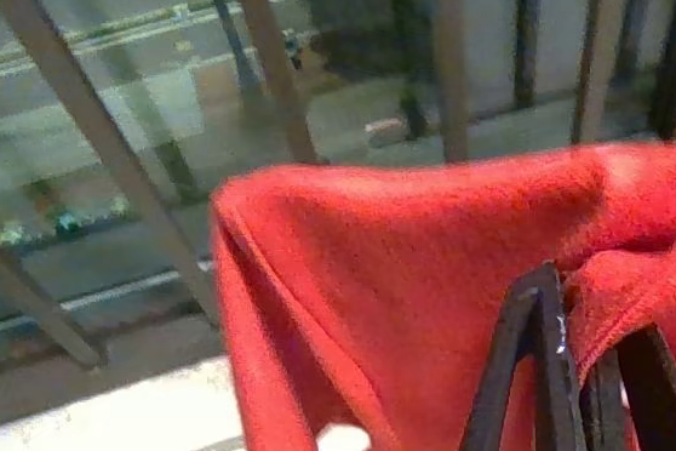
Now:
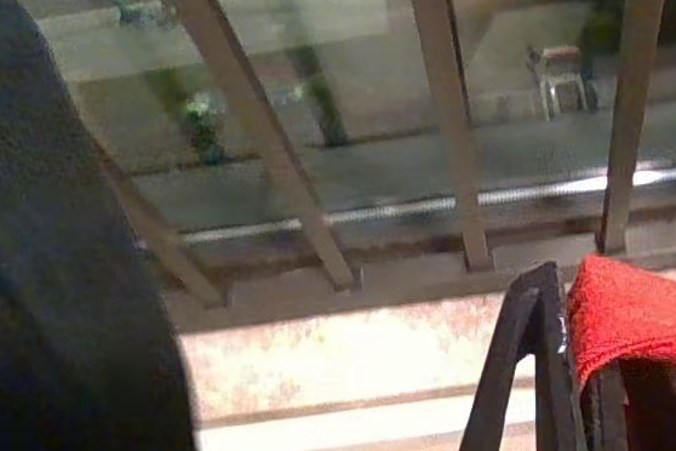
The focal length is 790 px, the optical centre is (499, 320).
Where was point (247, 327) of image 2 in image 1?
[2, 426]
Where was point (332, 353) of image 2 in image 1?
[95, 433]
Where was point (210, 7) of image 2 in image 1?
out of view
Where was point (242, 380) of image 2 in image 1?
out of view
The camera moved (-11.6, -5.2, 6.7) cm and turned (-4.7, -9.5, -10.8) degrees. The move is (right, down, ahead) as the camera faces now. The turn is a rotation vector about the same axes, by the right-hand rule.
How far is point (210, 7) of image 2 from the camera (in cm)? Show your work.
Same point in image 1: out of view, so can't triangulate
Depth by eye ≈ 46.2 cm
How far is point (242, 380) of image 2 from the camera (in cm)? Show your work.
Same point in image 1: out of view, so can't triangulate
Depth by eye ≈ 79.8 cm
